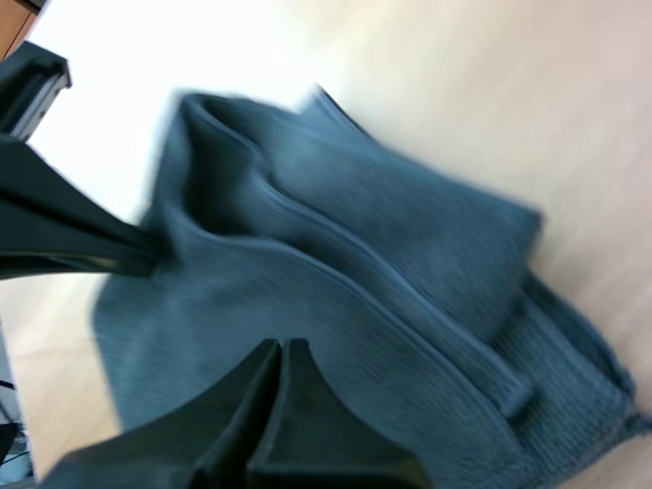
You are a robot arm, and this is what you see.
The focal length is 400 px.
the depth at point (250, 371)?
It's 8.9 centimeters away.
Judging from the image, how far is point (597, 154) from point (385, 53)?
About 9.1 centimeters apart.
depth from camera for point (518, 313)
Point (518, 313) sits about 11.0 centimeters away.
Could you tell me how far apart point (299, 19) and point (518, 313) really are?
Estimated: 17.2 centimeters.
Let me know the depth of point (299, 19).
Point (299, 19) sits about 19.6 centimeters away.
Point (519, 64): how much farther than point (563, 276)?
2.0 centimeters behind.
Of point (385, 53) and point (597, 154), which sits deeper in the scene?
Point (385, 53), I'd say.
